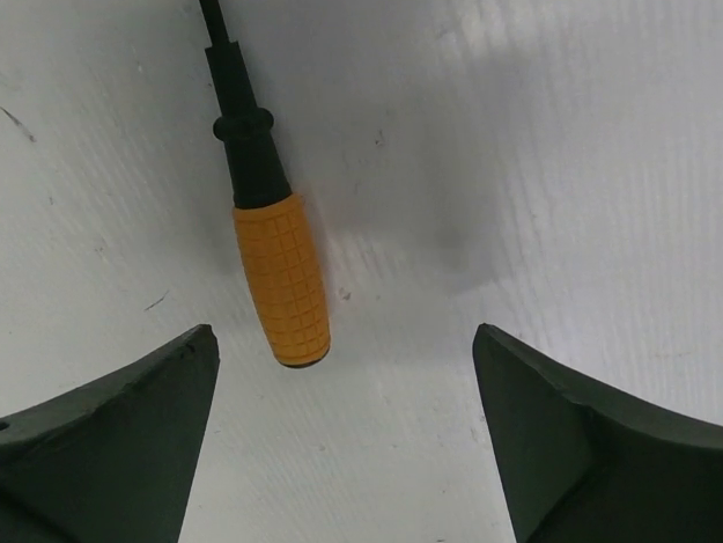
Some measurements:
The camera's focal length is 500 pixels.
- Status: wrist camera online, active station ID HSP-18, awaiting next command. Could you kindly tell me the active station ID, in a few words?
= Station HSP-18
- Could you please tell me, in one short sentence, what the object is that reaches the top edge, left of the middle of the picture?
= It is a handheld tool with an orange textured grip and a black upper part.
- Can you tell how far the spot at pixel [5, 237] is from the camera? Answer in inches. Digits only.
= 6.3
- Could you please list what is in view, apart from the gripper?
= An orange-and-black handled tool, a pale surface
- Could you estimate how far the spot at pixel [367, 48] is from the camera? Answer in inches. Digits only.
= 5.1
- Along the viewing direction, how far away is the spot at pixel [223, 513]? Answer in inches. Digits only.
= 9.1
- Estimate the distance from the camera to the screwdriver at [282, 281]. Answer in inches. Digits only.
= 5.6
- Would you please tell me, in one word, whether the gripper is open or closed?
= Open
